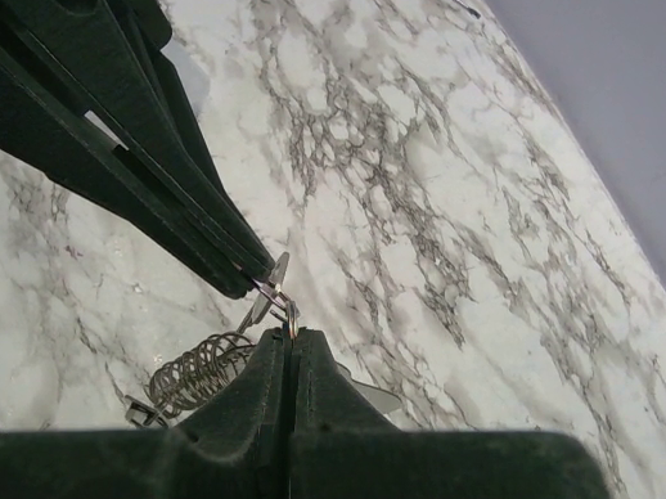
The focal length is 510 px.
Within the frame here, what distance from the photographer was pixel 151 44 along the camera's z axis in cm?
15.7

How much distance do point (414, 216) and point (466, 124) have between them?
17.0 cm

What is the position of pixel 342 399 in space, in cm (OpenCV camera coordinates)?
(0.2, 2.7, 8.9)

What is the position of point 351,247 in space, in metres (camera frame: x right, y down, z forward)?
(0.018, -0.001, 0.485)

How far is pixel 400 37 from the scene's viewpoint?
2.134 feet

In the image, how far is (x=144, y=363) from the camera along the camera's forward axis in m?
0.37

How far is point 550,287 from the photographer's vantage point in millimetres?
558

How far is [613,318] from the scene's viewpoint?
1.879 feet

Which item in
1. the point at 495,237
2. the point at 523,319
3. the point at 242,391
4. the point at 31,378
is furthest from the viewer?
the point at 495,237

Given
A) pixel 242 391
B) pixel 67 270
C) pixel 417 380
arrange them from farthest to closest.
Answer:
pixel 417 380
pixel 67 270
pixel 242 391

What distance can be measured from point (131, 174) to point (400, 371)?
0.37 meters

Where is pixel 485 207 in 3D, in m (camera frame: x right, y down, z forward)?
(0.171, -0.047, 0.574)

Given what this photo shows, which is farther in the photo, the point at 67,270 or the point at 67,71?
the point at 67,270

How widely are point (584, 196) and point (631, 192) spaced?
2.59 inches

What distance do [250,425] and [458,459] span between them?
52 mm

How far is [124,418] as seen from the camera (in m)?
0.35

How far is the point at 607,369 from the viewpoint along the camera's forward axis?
53.6cm

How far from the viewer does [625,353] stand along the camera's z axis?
556mm

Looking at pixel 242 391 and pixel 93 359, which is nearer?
pixel 242 391

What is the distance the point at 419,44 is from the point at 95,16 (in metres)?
0.62

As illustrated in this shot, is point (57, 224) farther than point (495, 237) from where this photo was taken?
No

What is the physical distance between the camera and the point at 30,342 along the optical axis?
35.0 cm

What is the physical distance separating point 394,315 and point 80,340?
26.5 centimetres
